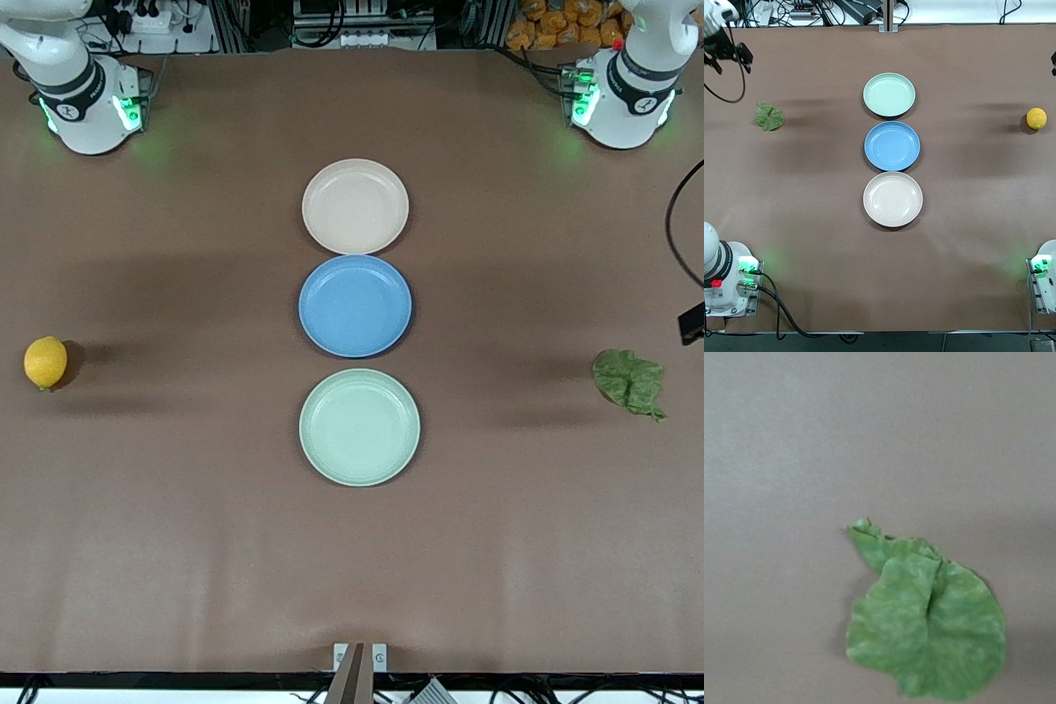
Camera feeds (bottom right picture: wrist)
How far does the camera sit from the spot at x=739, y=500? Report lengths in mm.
373 millimeters.

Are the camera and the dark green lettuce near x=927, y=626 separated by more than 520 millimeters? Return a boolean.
False

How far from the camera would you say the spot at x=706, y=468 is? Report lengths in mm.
372 millimeters.

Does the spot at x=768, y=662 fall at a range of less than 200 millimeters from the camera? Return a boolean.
False

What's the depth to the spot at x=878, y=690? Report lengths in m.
0.380 meters.

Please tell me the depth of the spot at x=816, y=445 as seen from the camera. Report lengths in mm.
368 millimeters.

